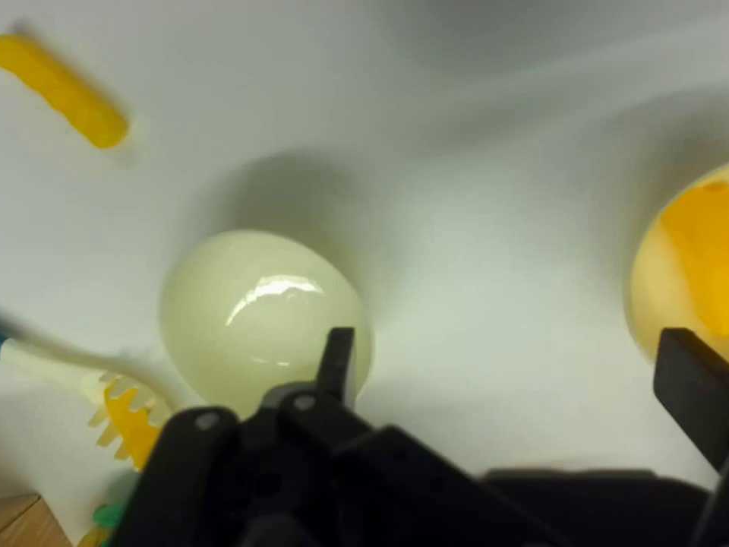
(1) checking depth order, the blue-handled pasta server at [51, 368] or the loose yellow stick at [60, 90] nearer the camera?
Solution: The loose yellow stick.
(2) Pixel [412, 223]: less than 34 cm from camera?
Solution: Yes.
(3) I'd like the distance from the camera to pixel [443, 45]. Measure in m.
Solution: Approximately 0.19 m.
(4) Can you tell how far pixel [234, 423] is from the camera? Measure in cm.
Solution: Approximately 11 cm.
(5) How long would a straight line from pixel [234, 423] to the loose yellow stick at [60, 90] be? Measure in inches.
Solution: Approximately 7 in.
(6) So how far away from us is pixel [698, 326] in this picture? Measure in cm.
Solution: Approximately 19 cm.
